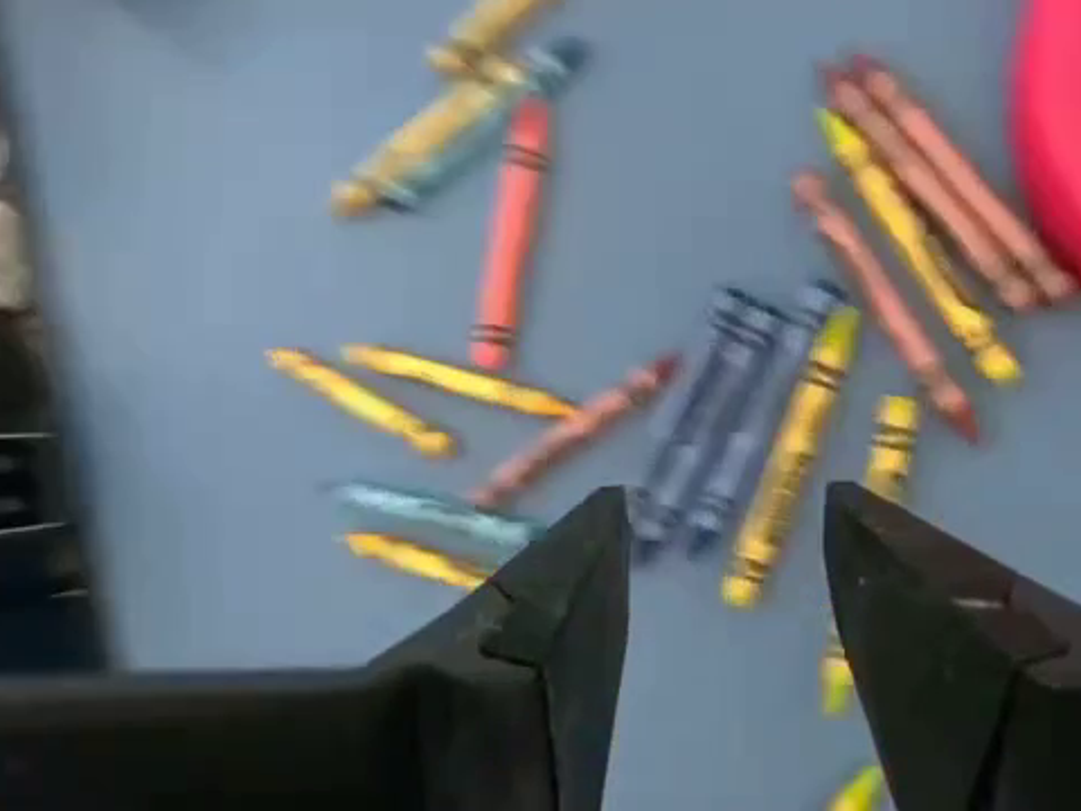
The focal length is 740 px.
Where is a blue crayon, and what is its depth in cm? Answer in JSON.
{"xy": [818, 300], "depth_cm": 21.1}
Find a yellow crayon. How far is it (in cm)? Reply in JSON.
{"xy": [291, 361], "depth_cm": 28.1}
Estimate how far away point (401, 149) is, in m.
0.270
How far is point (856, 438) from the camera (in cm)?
21.1
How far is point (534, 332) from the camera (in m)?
0.250
